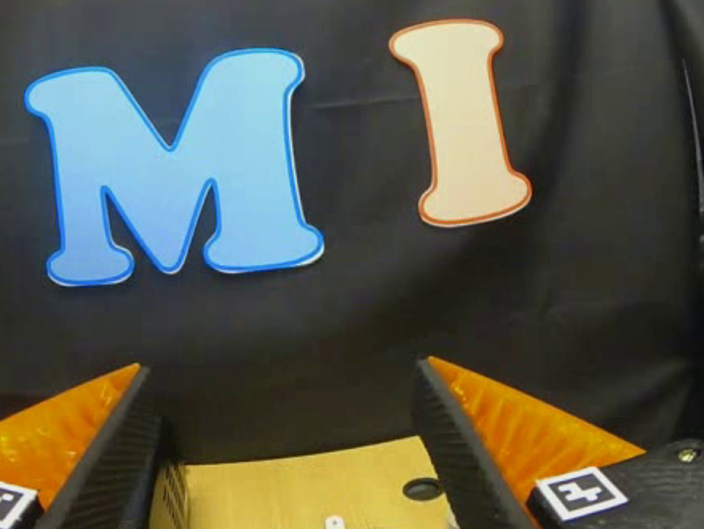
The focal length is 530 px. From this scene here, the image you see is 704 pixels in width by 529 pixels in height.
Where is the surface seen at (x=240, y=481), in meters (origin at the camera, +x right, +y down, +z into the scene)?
(-0.134, 0.343, 0.634)

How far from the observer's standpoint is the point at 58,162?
0.52 m

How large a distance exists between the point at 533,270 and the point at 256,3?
54.1 centimetres

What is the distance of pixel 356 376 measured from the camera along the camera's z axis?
66.9 cm

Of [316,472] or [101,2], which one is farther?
[316,472]

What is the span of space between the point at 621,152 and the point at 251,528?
75.0cm

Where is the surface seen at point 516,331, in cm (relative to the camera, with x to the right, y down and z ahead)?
(23.5, 11.6, 70.7)

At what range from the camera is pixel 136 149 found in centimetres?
53.5

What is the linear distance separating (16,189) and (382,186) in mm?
445

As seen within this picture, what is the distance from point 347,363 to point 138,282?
0.29 metres

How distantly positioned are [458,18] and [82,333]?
2.185ft

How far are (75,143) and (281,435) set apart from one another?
0.51 m

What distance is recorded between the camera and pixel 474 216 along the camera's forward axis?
647 mm

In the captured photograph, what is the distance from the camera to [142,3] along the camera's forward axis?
1.626 feet

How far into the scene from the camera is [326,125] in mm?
583

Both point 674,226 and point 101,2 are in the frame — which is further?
point 674,226

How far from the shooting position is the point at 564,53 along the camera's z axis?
627 millimetres

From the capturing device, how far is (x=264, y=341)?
24.61 inches

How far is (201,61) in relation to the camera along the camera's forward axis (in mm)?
530

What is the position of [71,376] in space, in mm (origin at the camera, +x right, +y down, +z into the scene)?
(-348, 182, 581)
